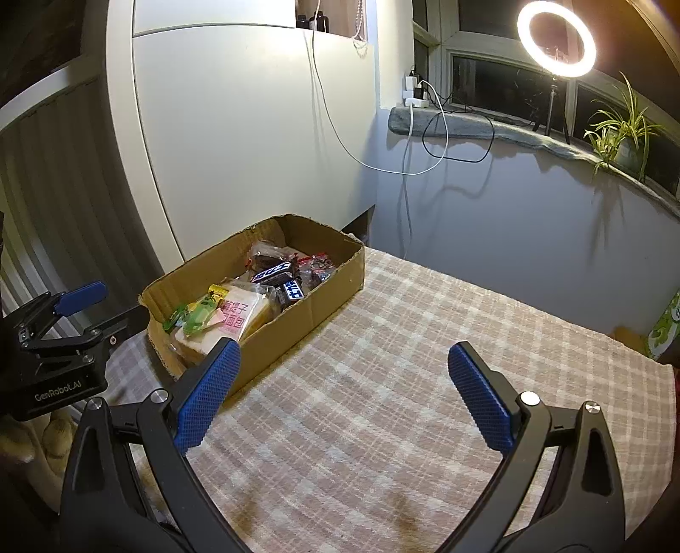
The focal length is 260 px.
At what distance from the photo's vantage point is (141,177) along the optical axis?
0.248 meters

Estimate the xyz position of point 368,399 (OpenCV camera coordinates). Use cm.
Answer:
(2.5, 12.4, 22.6)

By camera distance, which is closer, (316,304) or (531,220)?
(316,304)

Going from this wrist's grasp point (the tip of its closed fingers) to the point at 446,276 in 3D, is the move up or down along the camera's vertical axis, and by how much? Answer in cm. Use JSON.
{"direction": "up", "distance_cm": 2.6}

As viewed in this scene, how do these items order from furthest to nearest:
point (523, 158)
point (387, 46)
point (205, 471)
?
point (387, 46)
point (523, 158)
point (205, 471)

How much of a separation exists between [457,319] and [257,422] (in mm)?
251

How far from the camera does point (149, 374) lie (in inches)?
9.20

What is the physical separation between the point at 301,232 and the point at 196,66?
0.313 m

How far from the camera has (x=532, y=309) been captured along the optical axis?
0.974ft

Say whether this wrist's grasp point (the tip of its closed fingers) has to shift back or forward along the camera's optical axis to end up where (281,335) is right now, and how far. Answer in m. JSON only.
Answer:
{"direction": "forward", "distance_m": 0.118}

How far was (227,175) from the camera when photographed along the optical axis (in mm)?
375

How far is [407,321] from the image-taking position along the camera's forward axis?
30.0 cm

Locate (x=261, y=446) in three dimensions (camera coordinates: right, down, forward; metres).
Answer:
(-0.071, 0.157, 0.186)

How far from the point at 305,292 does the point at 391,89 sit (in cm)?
69.9

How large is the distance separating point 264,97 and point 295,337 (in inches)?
15.31

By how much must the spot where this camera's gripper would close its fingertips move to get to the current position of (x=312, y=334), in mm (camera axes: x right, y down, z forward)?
(-35, 38, 162)

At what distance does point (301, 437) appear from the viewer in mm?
195

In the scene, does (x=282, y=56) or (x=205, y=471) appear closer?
(x=205, y=471)

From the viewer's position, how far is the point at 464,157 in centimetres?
60.0

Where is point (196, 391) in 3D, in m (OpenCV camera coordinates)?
(-0.047, 0.040, 0.069)

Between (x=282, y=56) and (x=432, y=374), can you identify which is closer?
(x=432, y=374)

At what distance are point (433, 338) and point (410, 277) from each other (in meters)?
0.104

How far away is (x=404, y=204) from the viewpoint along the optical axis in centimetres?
79.5

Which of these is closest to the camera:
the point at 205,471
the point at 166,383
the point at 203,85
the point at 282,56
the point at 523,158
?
the point at 205,471

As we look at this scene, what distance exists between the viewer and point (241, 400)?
0.223 m

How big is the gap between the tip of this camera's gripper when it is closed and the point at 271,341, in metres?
0.132

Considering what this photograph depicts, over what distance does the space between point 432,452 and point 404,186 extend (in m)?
0.723
